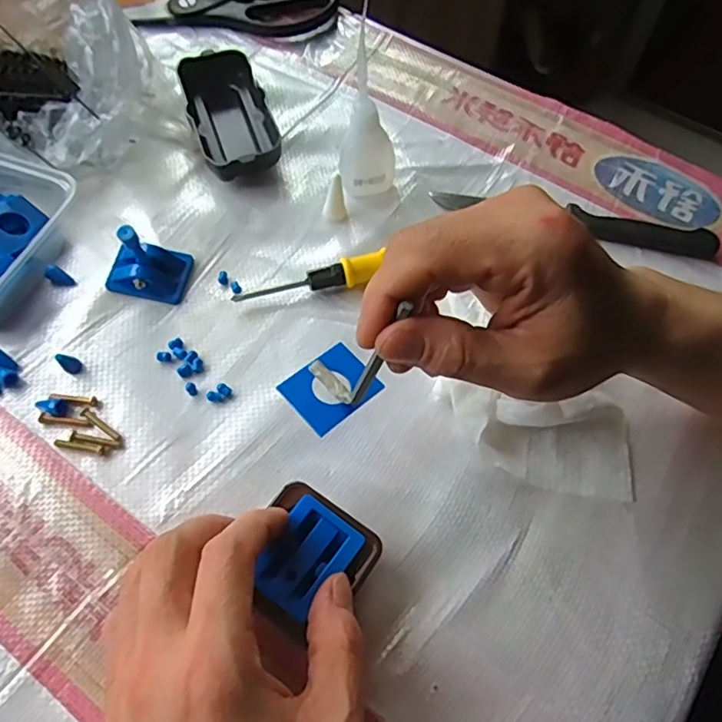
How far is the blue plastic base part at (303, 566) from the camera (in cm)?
25.9
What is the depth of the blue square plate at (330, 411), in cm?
27.2
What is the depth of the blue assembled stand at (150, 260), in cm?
34.1
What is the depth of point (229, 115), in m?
0.393
